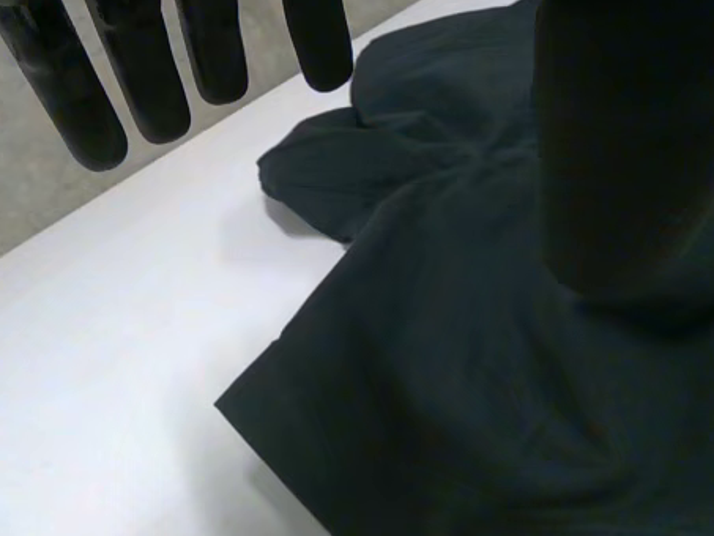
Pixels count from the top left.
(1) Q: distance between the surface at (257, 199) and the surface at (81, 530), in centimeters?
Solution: 29.8 cm
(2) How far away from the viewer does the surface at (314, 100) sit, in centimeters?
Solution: 67.8 cm
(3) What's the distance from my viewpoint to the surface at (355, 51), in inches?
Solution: 30.2 in
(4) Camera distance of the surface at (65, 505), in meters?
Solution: 0.312 m
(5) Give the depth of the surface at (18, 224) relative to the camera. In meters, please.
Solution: 0.706 m
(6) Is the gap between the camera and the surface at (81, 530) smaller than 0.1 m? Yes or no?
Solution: No
